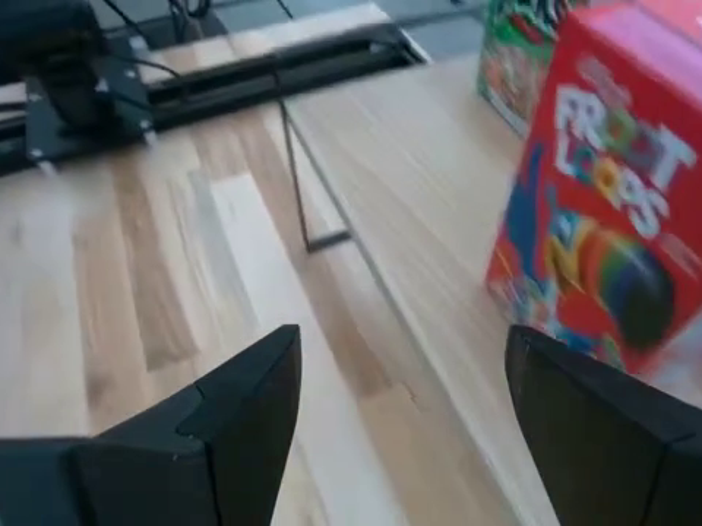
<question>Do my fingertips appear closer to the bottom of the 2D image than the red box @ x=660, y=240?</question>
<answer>Yes.</answer>
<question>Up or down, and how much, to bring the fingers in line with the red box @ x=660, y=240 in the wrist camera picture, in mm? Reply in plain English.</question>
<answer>Approximately 21 mm up.</answer>
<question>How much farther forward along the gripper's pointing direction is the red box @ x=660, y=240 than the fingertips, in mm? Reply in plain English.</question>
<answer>Estimated 15 mm.</answer>
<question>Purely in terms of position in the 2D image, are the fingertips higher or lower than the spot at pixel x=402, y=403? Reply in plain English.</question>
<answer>The fingertips are higher in the 2D image.</answer>
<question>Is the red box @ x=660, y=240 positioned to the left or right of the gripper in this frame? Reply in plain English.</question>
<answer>Confirmed: right.</answer>
